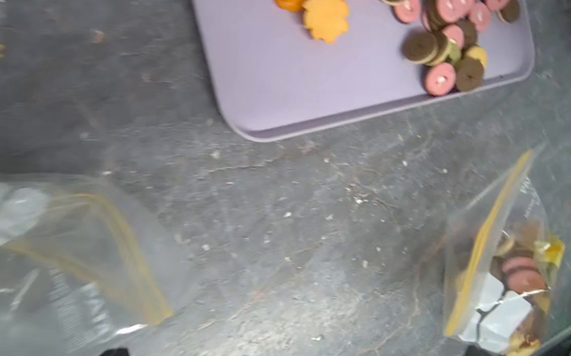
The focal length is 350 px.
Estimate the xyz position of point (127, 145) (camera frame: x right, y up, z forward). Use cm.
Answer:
(-11.2, 2.2, 24.8)

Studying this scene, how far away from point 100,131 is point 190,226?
0.09 metres

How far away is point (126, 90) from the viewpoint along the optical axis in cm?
24.9

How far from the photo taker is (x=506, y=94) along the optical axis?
399mm

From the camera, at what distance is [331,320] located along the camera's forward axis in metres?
0.30

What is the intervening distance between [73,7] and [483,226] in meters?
0.35

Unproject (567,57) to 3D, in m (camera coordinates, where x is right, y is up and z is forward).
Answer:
(0.373, 0.150, 0.448)

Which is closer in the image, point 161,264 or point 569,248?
point 161,264

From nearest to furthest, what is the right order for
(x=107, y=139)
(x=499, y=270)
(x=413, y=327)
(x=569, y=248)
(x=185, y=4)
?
1. (x=107, y=139)
2. (x=185, y=4)
3. (x=499, y=270)
4. (x=413, y=327)
5. (x=569, y=248)

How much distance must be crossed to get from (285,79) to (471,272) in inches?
8.26

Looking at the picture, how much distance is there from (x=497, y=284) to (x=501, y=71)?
0.24 m

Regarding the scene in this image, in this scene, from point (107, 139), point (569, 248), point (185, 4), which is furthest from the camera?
point (569, 248)

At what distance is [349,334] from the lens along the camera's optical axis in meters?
0.31

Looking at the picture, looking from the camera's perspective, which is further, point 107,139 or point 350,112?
point 350,112

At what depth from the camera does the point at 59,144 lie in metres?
0.23

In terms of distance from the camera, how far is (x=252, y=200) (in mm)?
280

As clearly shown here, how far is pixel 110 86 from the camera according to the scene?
0.24 metres

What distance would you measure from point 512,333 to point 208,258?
0.829 feet

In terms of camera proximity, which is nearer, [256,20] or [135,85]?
[135,85]

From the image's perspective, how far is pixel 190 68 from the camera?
0.27 metres

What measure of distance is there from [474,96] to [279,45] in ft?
0.76

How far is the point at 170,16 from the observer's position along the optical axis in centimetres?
26.2

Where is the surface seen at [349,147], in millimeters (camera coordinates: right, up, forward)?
(59, 26, 316)
